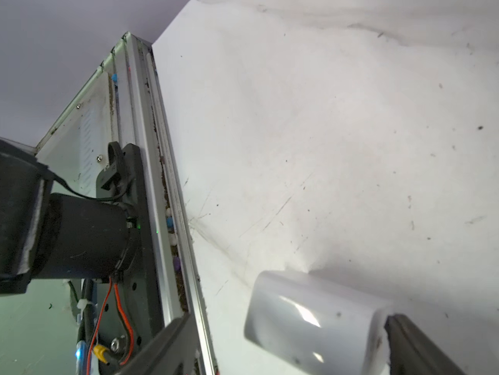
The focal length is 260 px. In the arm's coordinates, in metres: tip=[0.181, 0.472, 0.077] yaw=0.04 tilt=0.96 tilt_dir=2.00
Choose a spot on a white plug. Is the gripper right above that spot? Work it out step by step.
White plug: at (315, 333)
Where the gripper would land: (293, 329)
Gap right in the image ≈ 0.009 m
Gap up in the image ≈ 0.000 m
Image right, in the arm's axes = (cos(yaw), sin(yaw)) = (cos(0.04), sin(0.04)) = (0.999, 0.040)
Image up, in the arm's axes = (-sin(yaw), cos(yaw)) = (-0.040, 0.999)
Move = gap right × image right + gap up × image up = 0.009 × (0.999, 0.040) + 0.000 × (-0.040, 0.999) = (0.009, 0.000) m
Target = tip + move = (0.181, 0.472) + (0.009, 0.000) = (0.190, 0.472) m
Length of the move = √(0.009² + 0.000²) = 0.009 m
Lined up (within 0.02 m)? 0.009 < 0.02, so yes
